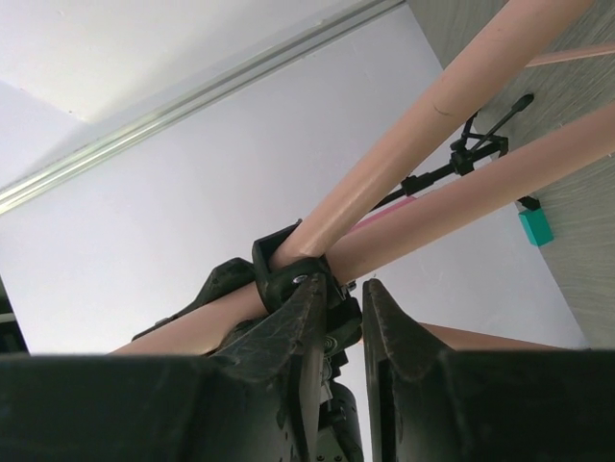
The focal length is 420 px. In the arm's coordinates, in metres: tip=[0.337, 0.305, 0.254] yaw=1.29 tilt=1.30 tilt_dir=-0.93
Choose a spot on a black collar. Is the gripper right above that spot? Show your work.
Black collar: pixel (276, 261)
Going straight down, the gripper lands: right of the picture
Offset right in the picture ≈ -0.018 m
Offset up in the picture ≈ -0.003 m
Picture right, in the arm's axes = (cos(yaw), sin(yaw)) = (cos(1.29), sin(1.29)) = (0.277, 0.961)
Picture up, in the arm's axes = (-sin(yaw), cos(yaw)) = (-0.961, 0.277)
Move = offset right · picture right + offset up · picture up = -0.018 · (0.277, 0.961) + (-0.003) · (-0.961, 0.277) = (-0.002, -0.018) m
New position = tip + move = (0.337, 0.305) + (-0.002, -0.018) = (0.335, 0.287) m
Distance to move = √((-0.002)² + (-0.018)²) = 0.018 m
Lined up (within 0.02 m)? 0.018 < 0.02, so yes
